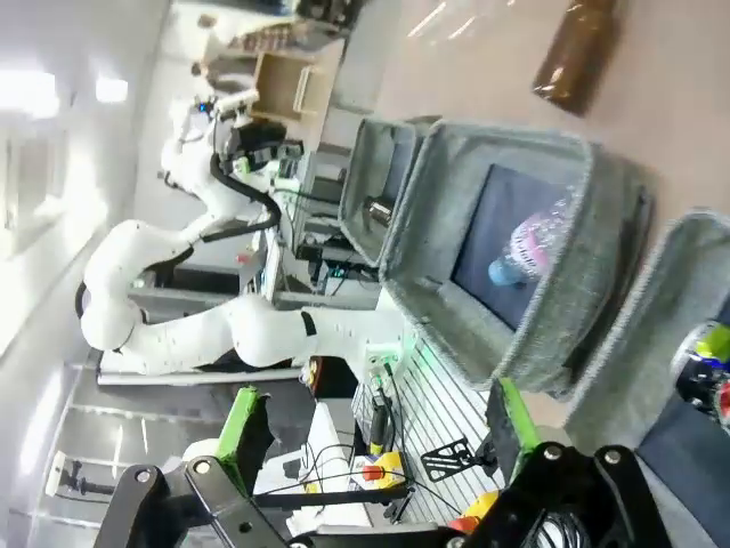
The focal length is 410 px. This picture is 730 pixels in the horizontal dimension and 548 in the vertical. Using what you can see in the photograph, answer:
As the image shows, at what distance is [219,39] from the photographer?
425.7 centimetres

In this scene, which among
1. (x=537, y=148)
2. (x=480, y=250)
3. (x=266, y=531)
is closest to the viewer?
(x=266, y=531)

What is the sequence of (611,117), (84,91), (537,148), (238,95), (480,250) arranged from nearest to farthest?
(611,117) < (537,148) < (480,250) < (238,95) < (84,91)

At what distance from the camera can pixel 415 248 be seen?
0.560 m

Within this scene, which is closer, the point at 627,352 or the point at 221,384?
the point at 627,352

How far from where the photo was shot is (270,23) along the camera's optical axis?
4.279 metres

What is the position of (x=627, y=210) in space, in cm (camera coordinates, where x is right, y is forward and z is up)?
(20.8, 28.0, 5.6)

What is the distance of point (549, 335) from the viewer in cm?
29.5

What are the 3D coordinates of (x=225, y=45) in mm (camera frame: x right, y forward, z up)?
(-1716, 4310, 2897)

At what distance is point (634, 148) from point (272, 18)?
5186mm

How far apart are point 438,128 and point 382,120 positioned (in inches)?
8.95

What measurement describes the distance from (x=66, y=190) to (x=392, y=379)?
10.304ft

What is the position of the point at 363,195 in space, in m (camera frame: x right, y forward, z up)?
(-0.005, 0.843, 0.177)

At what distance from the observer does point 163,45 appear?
4.069 meters

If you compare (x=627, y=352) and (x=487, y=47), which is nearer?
(x=627, y=352)

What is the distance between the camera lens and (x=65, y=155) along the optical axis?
99.29 inches

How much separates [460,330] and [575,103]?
0.917ft

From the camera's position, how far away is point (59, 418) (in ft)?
8.771

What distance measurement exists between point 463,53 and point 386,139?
0.252 metres

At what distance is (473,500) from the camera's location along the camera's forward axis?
2.159ft

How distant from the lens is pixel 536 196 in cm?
42.2

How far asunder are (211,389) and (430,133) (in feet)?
10.829

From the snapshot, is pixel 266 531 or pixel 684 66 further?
pixel 684 66
